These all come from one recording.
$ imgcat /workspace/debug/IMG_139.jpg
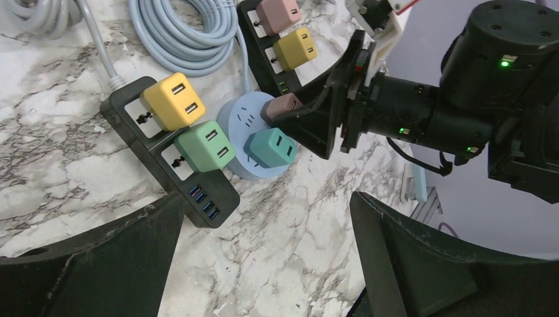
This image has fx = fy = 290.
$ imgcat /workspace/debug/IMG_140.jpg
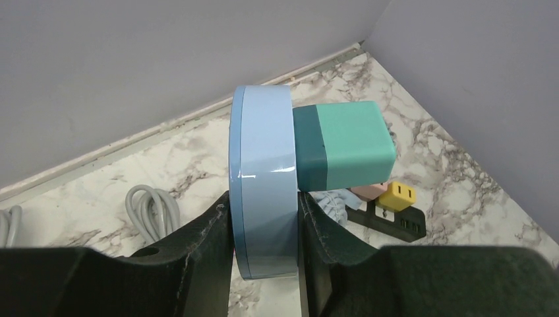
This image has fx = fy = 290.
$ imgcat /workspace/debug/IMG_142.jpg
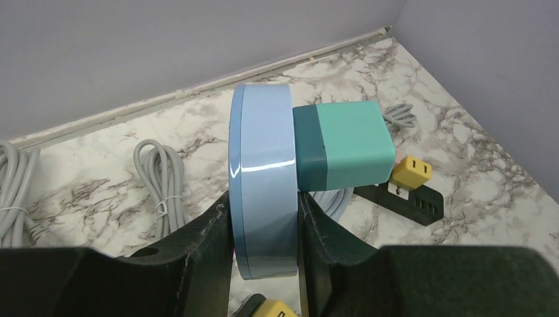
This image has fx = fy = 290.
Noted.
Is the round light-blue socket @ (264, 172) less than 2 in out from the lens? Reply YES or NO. NO
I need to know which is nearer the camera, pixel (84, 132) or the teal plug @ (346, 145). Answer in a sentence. The teal plug @ (346, 145) sits closer.
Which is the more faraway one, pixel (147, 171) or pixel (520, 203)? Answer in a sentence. Pixel (520, 203) is deeper.
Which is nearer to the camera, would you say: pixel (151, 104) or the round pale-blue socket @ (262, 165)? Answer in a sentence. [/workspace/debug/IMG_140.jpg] The round pale-blue socket @ (262, 165) is nearer the lens.
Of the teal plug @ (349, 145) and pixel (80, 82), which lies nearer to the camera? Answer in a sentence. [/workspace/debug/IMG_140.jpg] The teal plug @ (349, 145) is closer.
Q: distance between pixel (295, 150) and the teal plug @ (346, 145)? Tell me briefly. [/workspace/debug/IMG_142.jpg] Best guess: 1 in.
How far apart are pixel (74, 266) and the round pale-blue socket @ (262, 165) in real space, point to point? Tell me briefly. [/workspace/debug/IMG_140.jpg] roughly 3 in
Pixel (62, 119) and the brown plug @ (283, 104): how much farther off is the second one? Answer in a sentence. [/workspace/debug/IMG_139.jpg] The gap is 3 in.
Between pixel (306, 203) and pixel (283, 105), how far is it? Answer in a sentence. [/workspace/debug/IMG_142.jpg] It comes to 2 in.
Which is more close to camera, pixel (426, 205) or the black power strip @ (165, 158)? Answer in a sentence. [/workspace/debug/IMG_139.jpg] The nearer one is the black power strip @ (165, 158).
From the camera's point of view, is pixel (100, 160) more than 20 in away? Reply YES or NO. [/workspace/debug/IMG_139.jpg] NO
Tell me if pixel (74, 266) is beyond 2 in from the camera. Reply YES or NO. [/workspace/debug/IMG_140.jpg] NO
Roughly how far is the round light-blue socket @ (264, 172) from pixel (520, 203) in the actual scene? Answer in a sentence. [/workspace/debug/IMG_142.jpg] That's roughly 24 in.
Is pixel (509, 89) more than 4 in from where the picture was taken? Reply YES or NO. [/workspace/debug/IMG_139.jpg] YES
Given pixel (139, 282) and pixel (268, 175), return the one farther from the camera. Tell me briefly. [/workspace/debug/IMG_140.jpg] Pixel (268, 175).
